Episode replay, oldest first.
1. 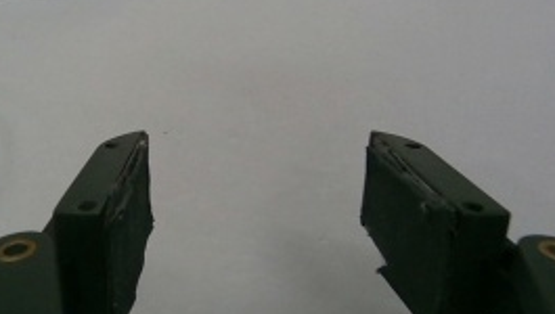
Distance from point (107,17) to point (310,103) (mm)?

97 millimeters

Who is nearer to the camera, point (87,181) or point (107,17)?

point (87,181)

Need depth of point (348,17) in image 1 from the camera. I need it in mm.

179 millimeters

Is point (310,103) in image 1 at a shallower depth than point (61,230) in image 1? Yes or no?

no

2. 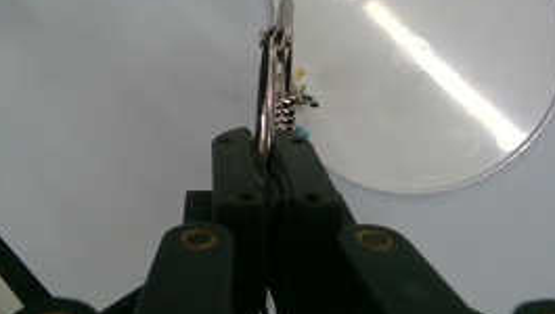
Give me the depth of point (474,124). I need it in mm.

287 millimeters

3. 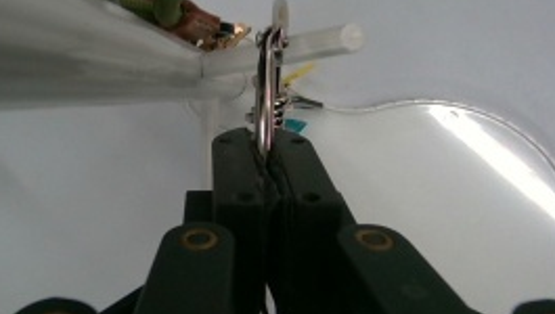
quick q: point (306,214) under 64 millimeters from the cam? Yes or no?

no

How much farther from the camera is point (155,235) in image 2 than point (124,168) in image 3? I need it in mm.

44 millimeters

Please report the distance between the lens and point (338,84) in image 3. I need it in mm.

268 millimeters

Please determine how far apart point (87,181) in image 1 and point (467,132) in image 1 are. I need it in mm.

118 millimeters

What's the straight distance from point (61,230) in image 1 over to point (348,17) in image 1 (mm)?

142 millimeters

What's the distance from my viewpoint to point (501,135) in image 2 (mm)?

287 millimeters

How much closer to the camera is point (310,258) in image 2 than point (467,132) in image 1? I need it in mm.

67 millimeters

